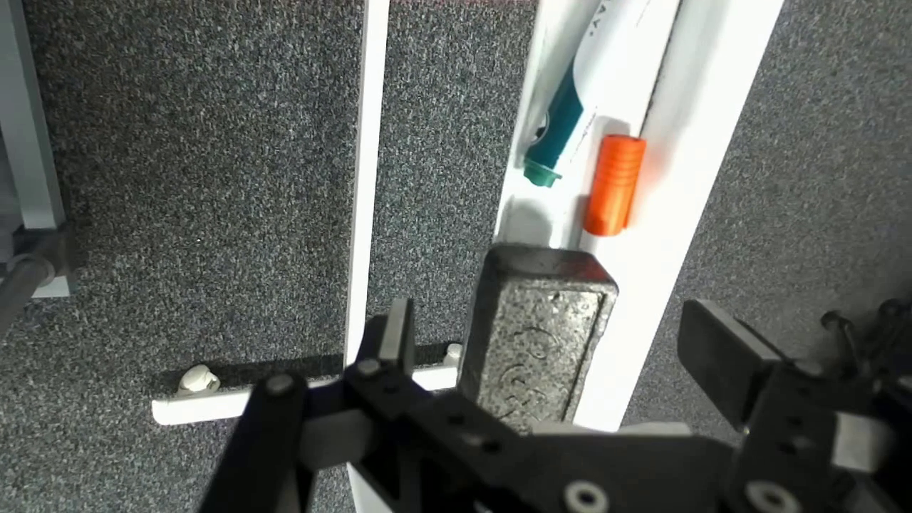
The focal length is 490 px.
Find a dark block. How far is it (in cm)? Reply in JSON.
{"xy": [538, 345], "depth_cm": 19.9}
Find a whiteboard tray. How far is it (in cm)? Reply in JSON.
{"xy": [649, 284], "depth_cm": 22.9}
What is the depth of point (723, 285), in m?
1.563
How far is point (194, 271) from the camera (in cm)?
96.6
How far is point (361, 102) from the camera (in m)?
0.784
